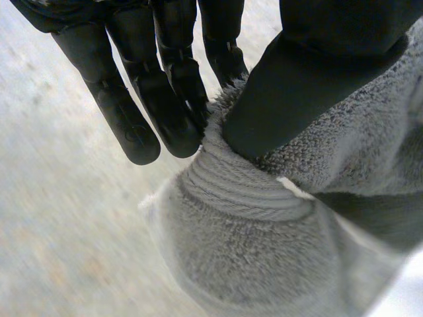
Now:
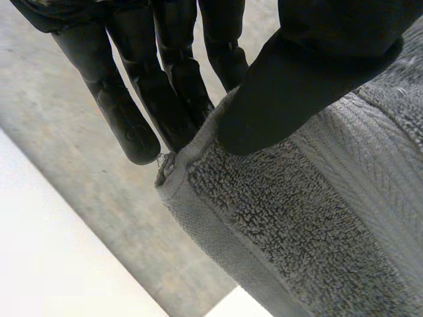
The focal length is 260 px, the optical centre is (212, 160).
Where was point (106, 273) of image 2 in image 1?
out of view
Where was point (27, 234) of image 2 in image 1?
out of view
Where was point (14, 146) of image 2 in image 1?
out of view
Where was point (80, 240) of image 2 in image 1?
out of view
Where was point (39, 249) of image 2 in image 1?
out of view
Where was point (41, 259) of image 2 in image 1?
out of view
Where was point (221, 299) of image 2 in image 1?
out of view
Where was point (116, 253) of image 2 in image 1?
out of view
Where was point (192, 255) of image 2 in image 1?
out of view
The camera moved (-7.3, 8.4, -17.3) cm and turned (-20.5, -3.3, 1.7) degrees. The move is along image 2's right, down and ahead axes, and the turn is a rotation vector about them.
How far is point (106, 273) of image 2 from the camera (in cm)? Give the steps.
In image 1: out of view, so can't triangulate
Depth ≈ 64.4 cm
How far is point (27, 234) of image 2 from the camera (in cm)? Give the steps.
In image 1: out of view, so can't triangulate
Depth ≈ 59.4 cm
